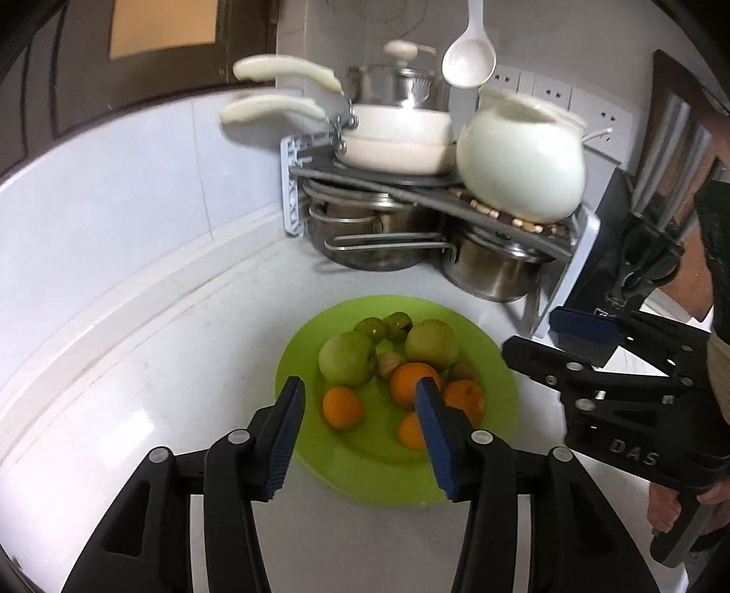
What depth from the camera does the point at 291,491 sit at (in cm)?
17.1

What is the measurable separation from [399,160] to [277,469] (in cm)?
32.8

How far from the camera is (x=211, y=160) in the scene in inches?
11.73

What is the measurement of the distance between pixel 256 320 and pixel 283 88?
0.341 metres

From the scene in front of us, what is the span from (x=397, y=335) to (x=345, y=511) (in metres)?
0.172

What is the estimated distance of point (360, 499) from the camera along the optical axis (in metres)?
0.156

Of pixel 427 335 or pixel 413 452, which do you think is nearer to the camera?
pixel 413 452

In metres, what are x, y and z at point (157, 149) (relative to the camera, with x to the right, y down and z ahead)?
(-0.234, -0.171, 0.227)

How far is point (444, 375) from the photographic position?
249 mm

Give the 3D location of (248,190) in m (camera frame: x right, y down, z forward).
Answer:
(-0.169, -0.157, 0.370)

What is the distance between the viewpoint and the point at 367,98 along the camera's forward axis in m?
0.291

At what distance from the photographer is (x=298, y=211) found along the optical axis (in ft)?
1.399

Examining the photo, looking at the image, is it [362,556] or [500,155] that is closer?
[362,556]

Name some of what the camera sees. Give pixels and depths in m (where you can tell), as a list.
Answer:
- white ladle (470,58)
- green plate (498,396): 0.231 m
- white pot (521,168): 0.218 m
- corner rack (485,220): 0.267 m
- white pan (391,136): 0.298 m
- black knife block (599,242)

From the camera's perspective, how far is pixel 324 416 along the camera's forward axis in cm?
21.4

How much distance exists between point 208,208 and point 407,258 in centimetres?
28.3

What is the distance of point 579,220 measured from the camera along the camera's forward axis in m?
0.229

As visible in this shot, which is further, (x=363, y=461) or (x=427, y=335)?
(x=427, y=335)
